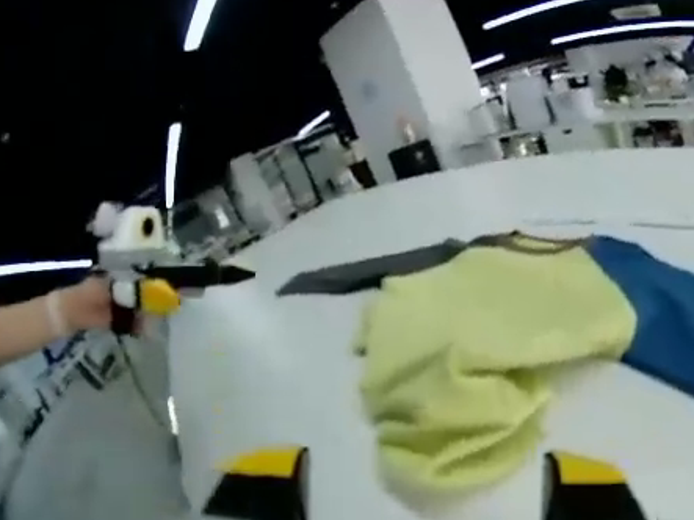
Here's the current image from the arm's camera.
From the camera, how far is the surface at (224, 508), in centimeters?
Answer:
Roughly 6.5cm from the viewpoint.
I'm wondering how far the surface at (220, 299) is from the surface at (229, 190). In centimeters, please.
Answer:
Just about 532.9cm.
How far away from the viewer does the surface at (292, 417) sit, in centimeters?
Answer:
Roughly 28.9cm.
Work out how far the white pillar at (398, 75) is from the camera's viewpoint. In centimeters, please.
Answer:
Looks like 265.9cm.
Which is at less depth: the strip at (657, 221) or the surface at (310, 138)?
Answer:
The strip at (657, 221) is closer to the camera.
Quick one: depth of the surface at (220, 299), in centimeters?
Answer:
94.2cm or so.
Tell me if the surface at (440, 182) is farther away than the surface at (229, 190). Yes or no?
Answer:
No.
